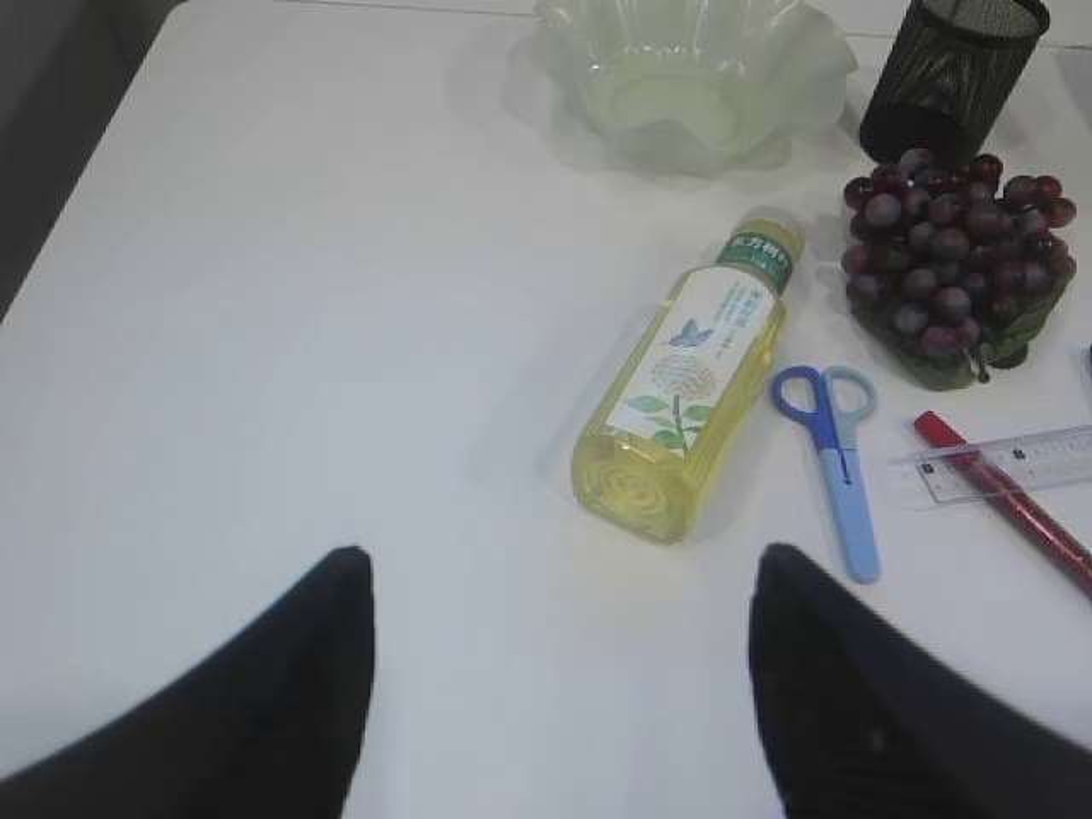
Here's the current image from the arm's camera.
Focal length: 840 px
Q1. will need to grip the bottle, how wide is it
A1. 6cm.

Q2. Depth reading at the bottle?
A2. 37cm.

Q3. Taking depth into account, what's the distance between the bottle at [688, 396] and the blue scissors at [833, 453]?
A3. 10cm.

